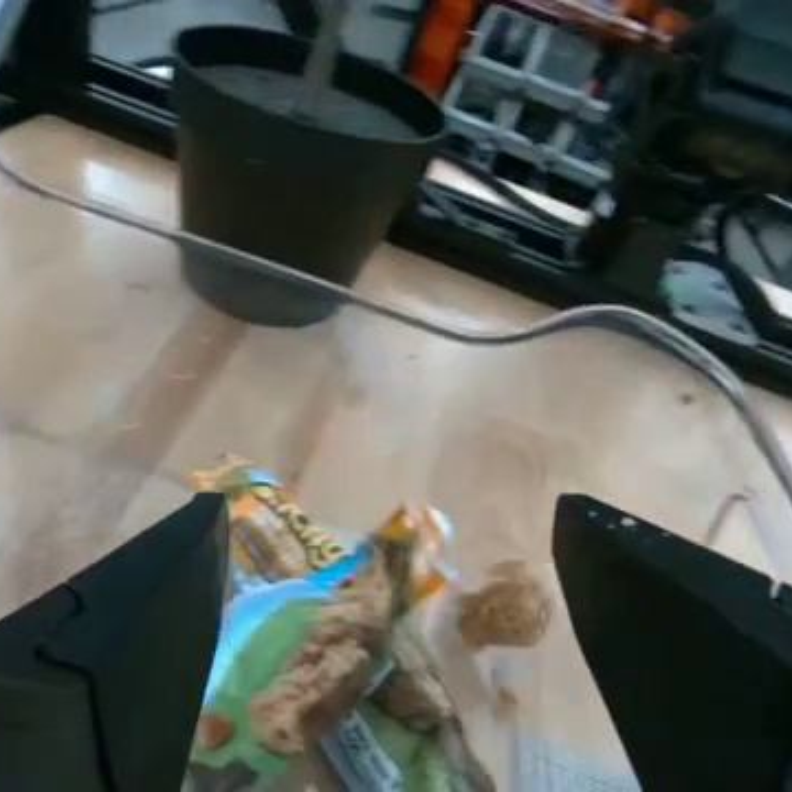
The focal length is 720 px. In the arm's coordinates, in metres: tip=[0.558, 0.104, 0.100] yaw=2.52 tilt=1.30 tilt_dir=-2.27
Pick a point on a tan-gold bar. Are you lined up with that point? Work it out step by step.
Tan-gold bar: pixel (309, 595)
Spot straight below the gripper: (301, 706)
Error right in the image: about 0.000 m
Error up in the image: about 0.026 m
Image right, in the arm's axes = (cos(yaw), sin(yaw)) = (cos(2.52), sin(2.52)) = (-0.813, 0.582)
Image up, in the arm's axes = (-sin(yaw), cos(yaw)) = (-0.582, -0.813)
Move = error right * image right + error up * image up = 0.000 * (-0.813, 0.582) + 0.026 * (-0.582, -0.813) = (-0.015, -0.021) m
Target = tip + move = (0.558, 0.104) + (-0.015, -0.021) = (0.543, 0.083) m
Length of the move = sqrt((-0.015)^2 + (-0.021)^2) = 0.026 m
Lined up (within 0.02 m)? 0.026 >= 0.02, so no
